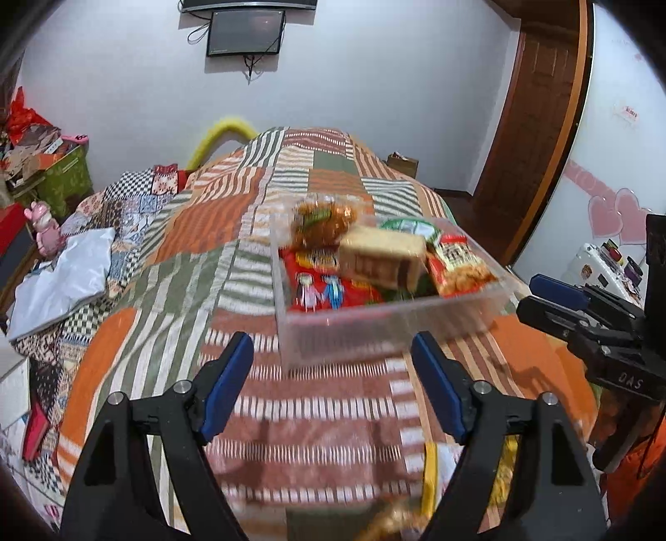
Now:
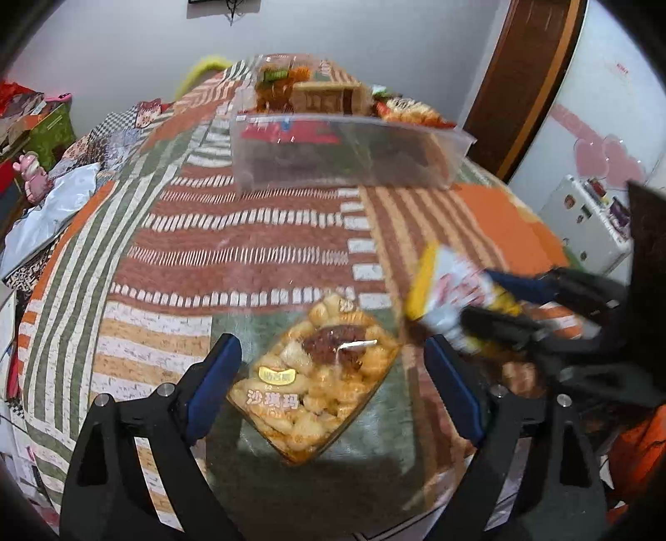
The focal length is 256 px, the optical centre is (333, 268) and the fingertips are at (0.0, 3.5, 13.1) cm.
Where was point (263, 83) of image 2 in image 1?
[302, 228]
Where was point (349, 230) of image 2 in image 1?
[401, 420]
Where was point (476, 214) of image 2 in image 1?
[510, 358]
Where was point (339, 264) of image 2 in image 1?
[393, 460]
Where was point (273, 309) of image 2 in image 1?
[340, 505]
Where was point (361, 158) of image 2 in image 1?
[411, 328]
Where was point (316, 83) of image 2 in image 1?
[368, 244]
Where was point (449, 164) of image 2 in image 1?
[492, 309]
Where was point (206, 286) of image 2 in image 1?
[274, 482]
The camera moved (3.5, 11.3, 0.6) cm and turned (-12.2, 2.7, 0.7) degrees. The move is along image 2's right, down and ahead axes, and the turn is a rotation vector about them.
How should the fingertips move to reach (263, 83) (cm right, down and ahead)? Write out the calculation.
Match in image 1: (302, 228)
Lens distortion: too large to triangulate
Depth ≈ 22.0 cm
Right of the camera ≈ -7.8 cm
Down from the camera ≈ -20.3 cm
Offset = (right, down, depth) − fingertips = (-7.8, -20.3, 22.0) − (0.0, 3.5, 13.1) = (-7.8, -23.8, 8.9) cm
Is that point where the fingertips would close? no
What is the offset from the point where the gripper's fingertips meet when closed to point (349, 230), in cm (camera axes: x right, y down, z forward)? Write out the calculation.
Match in image 1: (401, 420)
Lens distortion: too large to triangulate
Depth ≈ 19.9 cm
Right of the camera = (x − centre x) × depth / focal length = (349 − 333) × 19.9 / 256 = 1.2 cm
Down from the camera = (y − centre y) × depth / focal length = (230 − 268) × 19.9 / 256 = -3.0 cm
Offset = (right, down, depth) − fingertips = (1.2, -3.0, 19.9) − (0.0, 3.5, 13.1) = (1.2, -6.5, 6.8) cm
Is that point where the fingertips would close? no
